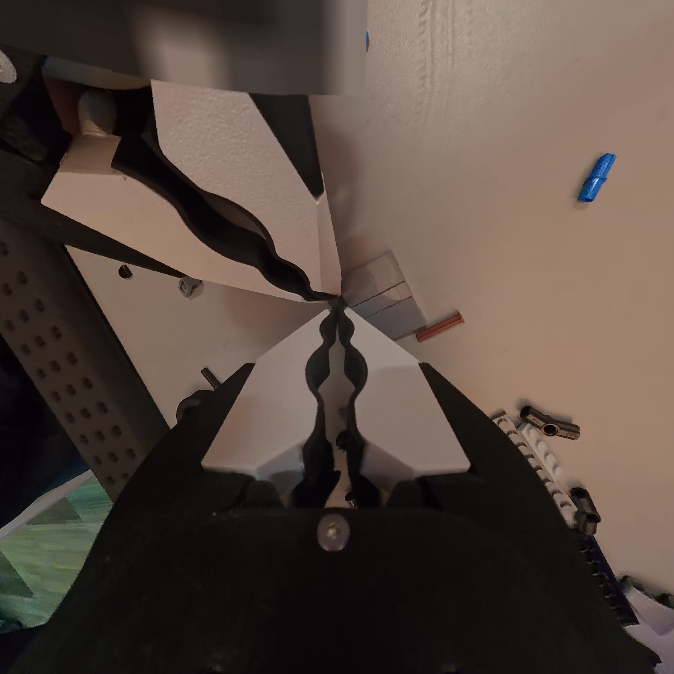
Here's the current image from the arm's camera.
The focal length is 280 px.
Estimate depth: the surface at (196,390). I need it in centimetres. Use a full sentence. Measured from the camera, the surface at (196,390) is 21.2 cm away.
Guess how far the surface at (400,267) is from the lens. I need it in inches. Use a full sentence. From where the picture was taken, the surface at (400,267) is about 5.6 in away.
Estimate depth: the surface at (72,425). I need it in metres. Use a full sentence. The camera sees the surface at (72,425) at a depth of 0.240 m.
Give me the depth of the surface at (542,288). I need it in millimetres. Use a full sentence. The estimated depth of the surface at (542,288) from the camera is 125 mm.
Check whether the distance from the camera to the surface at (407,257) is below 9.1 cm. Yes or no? no
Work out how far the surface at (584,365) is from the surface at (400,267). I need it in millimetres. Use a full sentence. The real-world distance between the surface at (584,365) and the surface at (400,267) is approximately 95 mm.
